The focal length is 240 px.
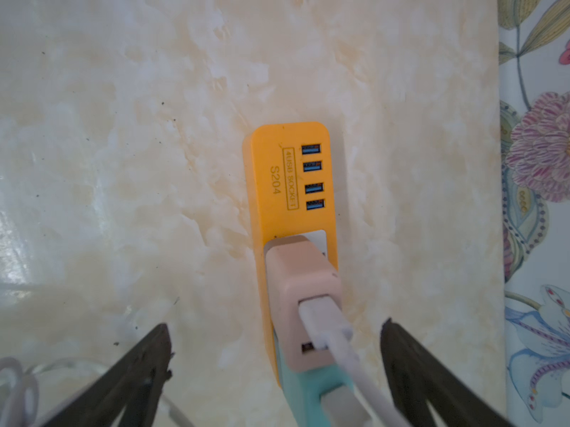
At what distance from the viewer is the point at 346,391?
0.115 meters

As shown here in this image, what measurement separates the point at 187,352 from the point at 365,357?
149 millimetres

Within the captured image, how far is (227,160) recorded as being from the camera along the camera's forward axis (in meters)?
0.155

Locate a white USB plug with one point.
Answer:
[324, 318]

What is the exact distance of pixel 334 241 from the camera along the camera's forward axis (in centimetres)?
15.3

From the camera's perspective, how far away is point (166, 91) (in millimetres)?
138

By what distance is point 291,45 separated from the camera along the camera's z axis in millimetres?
158

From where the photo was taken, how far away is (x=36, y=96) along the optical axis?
0.120 m

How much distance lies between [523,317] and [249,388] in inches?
12.62

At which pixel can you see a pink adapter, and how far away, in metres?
(304, 280), 0.101 metres

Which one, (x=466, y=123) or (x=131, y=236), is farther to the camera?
(x=466, y=123)

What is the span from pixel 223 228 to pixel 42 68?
0.125 metres

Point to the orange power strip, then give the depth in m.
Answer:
(286,177), 0.138 m

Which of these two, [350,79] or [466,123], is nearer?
[350,79]

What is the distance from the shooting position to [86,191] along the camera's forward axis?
0.436ft

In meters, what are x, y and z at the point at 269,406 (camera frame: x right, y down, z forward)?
(-0.012, 0.140, 0.191)

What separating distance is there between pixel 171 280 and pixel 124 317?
3.4 cm

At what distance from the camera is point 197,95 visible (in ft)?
0.472

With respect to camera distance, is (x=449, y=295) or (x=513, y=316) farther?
(x=513, y=316)

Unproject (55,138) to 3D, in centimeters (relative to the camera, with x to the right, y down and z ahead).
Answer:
(-12.6, -3.8, 12.5)
